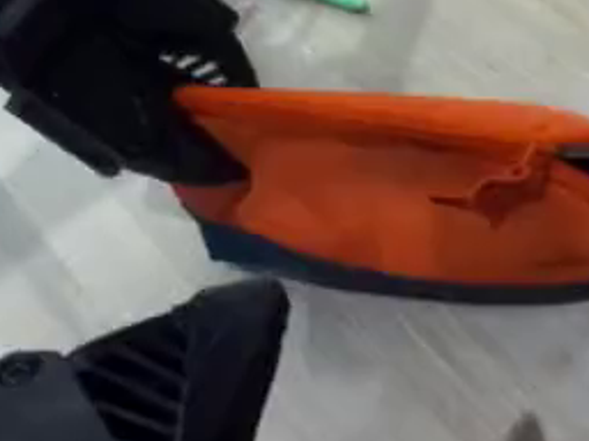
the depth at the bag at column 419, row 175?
I'd estimate 35.3 cm.

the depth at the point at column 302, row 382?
I'd estimate 42.3 cm.

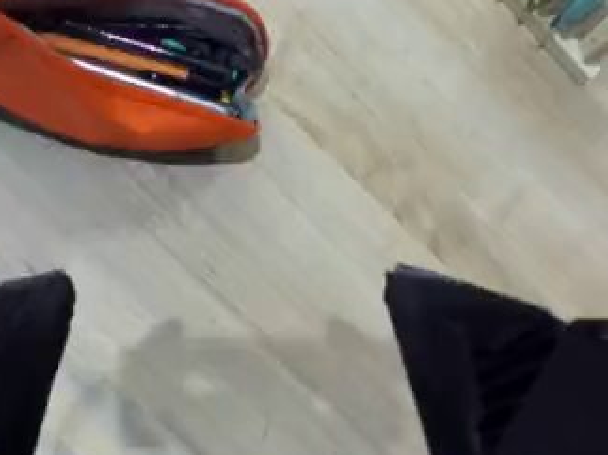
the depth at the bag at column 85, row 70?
I'd estimate 40.8 cm.

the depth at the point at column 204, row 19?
I'd estimate 43.3 cm.

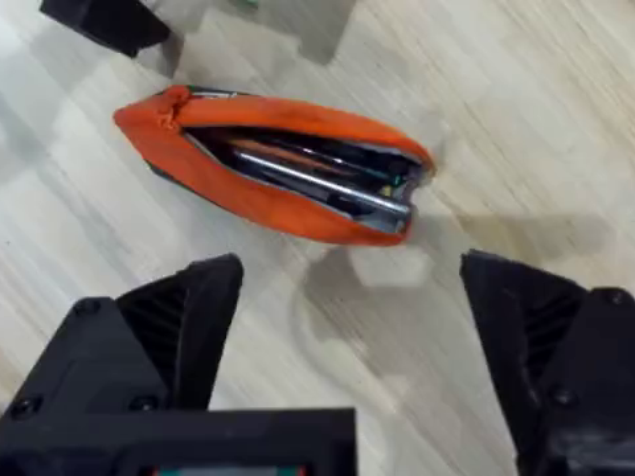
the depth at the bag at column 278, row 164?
I'd estimate 36.3 cm.

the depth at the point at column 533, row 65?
I'd estimate 36.9 cm.

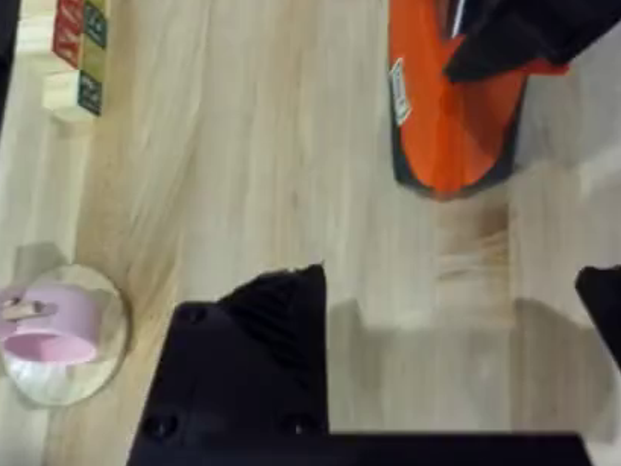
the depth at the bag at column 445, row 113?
I'd estimate 30.0 cm.

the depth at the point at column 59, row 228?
I'd estimate 43.9 cm.

